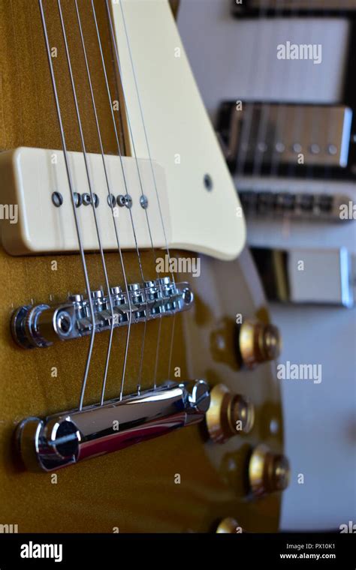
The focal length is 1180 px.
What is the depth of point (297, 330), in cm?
94.7
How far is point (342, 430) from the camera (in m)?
0.941
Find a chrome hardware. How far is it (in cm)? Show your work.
Pixel: (110, 425)
Endpoints: (19, 451), (209, 397)
Span in pixels = sqrt((209 - 19)^2 + (451 - 397)^2) = 198 px
Real span: about 8.9 cm
Distance = focal length * real span / span in pixels = 1180 * 8.9 / 198 = 53.0 cm
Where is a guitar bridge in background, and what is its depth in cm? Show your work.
Pixel: (80, 316)
Endpoints: (11, 331), (191, 292)
Span in pixels = sqrt((191 - 11)^2 + (331 - 292)^2) = 184 px
Real span: about 8.4 cm
Distance = focal length * real span / span in pixels = 1180 * 8.4 / 184 = 53.9 cm
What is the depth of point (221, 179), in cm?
70.4
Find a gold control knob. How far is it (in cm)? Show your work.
Pixel: (228, 414)
Endpoints: (227, 388), (229, 438)
Span in pixels = sqrt((229 - 227)^2 + (438 - 388)^2) = 50 px
Real span: about 2.8 cm
Distance = focal length * real span / span in pixels = 1180 * 2.8 / 50 = 66.1 cm
